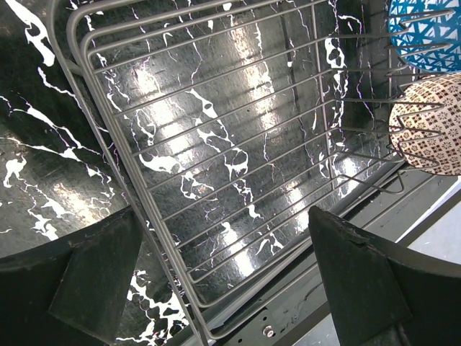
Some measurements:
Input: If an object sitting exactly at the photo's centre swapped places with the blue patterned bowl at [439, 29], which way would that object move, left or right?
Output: Right
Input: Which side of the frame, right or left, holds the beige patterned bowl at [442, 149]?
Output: Right
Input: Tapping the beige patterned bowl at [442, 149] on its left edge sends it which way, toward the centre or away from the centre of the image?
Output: Away from the centre
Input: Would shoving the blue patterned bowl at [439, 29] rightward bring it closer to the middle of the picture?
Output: No
